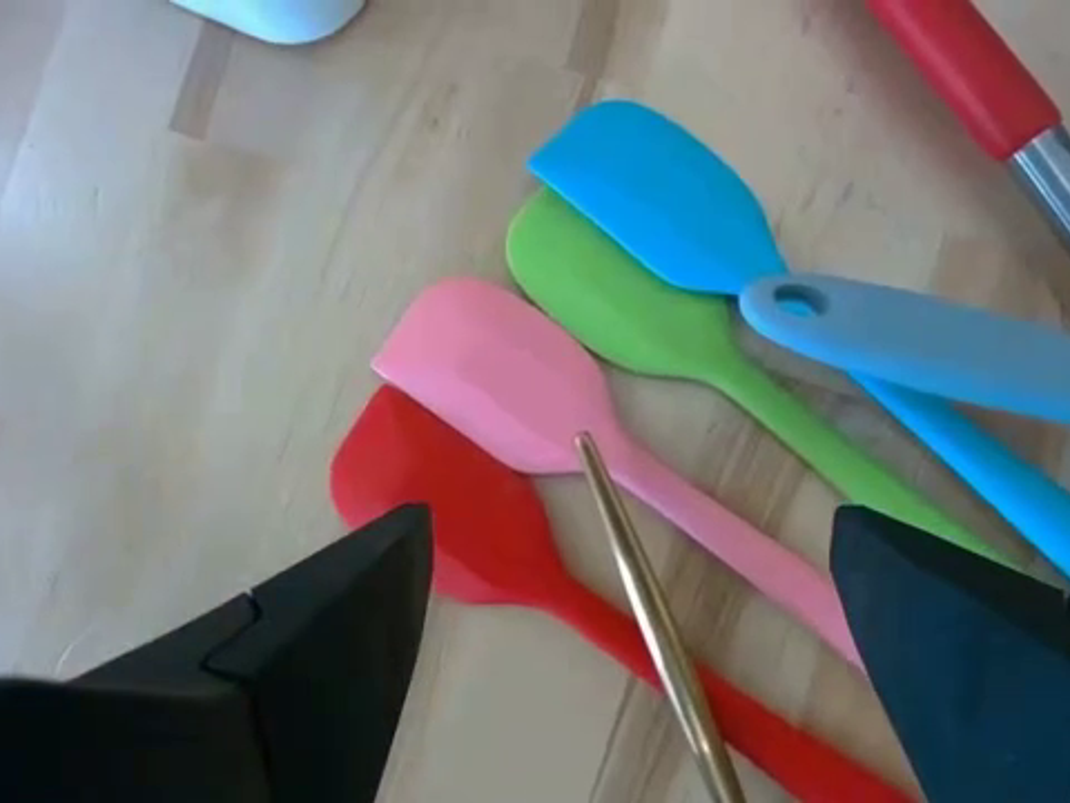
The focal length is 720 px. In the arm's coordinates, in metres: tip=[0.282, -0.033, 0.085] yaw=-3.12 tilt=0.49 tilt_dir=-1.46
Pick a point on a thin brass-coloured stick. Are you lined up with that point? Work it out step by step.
Thin brass-coloured stick: pixel (643, 583)
Where the gripper would land: (624, 525)
Error right in the picture ≈ 0.005 m
Error up in the picture ≈ -0.014 m
Picture right, in the arm's axes = (cos(yaw), sin(yaw)) = (cos(-3.12), sin(-3.12)) = (-1.000, -0.022)
Picture up, in the arm's axes = (-sin(yaw), cos(yaw)) = (0.022, -1.000)
Move = error right × picture right + error up × picture up = 0.005 × (-1.000, -0.022) + (-0.014) × (0.022, -1.000) = (-0.005, 0.014) m
Target = tip + move = (0.282, -0.033) + (-0.005, 0.014) = (0.277, -0.019) m
Distance to move = √((-0.005)² + 0.014²) = 0.015 m
Lined up (within 0.02 m)? 0.015 < 0.02, so yes
